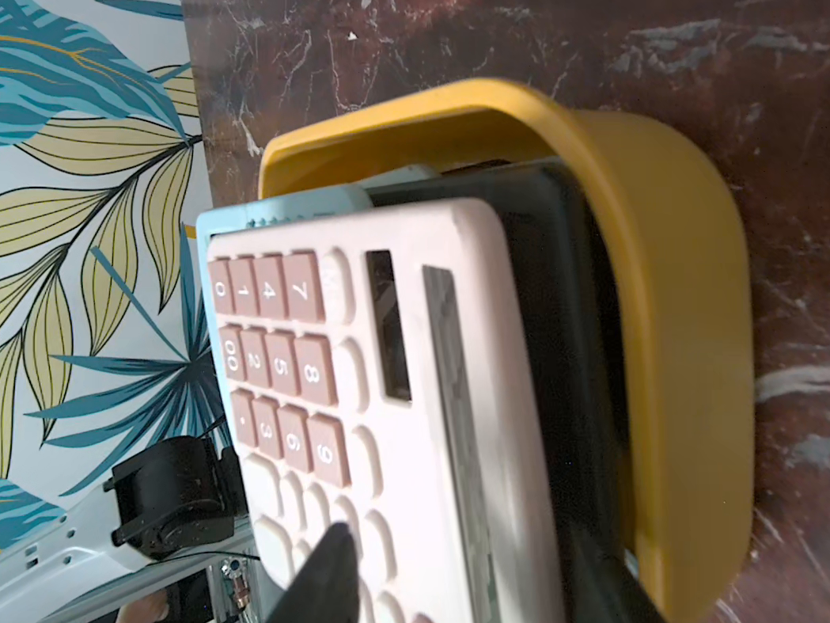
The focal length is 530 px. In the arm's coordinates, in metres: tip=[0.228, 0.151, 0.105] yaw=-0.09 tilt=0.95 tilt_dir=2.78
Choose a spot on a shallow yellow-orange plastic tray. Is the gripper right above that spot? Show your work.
Shallow yellow-orange plastic tray: pixel (680, 274)
Going straight down, the gripper lands at: (491, 534)
Offset right in the picture ≈ 0.008 m
Offset up in the picture ≈ 0.043 m
Picture right, in the arm's axes = (cos(yaw), sin(yaw)) = (cos(-0.09), sin(-0.09)) = (0.996, -0.090)
Picture up, in the arm's axes = (-sin(yaw), cos(yaw)) = (0.090, 0.996)
Move = offset right * picture right + offset up * picture up = 0.008 * (0.996, -0.090) + 0.043 * (0.090, 0.996) = (0.012, 0.042) m
Goal = tip + move = (0.228, 0.151) + (0.012, 0.042) = (0.240, 0.193) m
Distance to move = sqrt(0.012^2 + 0.042^2) = 0.044 m
Lined up (within 0.02 m)? 0.044 >= 0.02, so no
